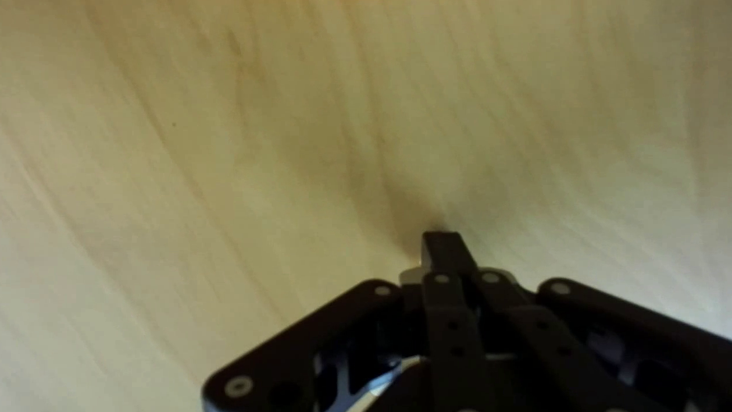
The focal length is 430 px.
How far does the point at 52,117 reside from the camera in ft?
0.518

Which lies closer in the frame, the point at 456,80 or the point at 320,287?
the point at 456,80

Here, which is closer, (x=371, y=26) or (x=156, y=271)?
(x=371, y=26)

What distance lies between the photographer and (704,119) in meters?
0.158

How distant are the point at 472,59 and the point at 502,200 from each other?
5.5 cm

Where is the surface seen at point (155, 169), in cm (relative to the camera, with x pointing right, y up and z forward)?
(-8.1, 1.4, 16.4)

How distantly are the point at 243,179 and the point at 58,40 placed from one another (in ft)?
0.256

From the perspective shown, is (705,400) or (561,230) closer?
(705,400)

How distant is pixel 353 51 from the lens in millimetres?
151

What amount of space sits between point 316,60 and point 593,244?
0.131m

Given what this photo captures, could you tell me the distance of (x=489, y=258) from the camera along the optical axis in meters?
0.176

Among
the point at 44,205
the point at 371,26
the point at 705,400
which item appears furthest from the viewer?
the point at 44,205

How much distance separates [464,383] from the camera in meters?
0.077

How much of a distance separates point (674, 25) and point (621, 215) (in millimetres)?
70

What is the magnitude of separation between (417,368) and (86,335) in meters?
0.165

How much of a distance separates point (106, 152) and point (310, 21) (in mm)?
91

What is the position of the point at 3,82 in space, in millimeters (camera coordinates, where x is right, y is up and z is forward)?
(-130, 44, 154)

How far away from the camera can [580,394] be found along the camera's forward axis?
7.4 cm

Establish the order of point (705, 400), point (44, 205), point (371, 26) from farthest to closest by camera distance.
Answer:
point (44, 205)
point (371, 26)
point (705, 400)

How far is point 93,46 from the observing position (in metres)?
0.150

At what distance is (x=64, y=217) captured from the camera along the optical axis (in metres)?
0.170

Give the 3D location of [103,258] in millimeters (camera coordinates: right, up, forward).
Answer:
(-108, -21, 176)

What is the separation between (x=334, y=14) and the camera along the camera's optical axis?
14.7 centimetres
